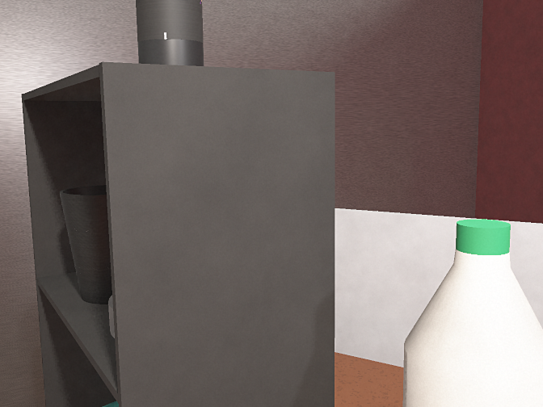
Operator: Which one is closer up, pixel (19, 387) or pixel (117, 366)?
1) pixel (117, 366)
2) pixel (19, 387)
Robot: 1) pixel (117, 366)
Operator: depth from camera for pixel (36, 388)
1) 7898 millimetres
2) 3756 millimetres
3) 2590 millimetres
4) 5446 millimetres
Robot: 3) 2590 millimetres
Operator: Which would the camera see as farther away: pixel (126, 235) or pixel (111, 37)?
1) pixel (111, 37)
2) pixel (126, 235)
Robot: 1) pixel (111, 37)
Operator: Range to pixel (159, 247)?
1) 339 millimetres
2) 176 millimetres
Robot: 1) 339 millimetres
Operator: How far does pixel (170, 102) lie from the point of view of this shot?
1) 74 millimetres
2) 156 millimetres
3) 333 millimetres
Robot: 3) 333 millimetres
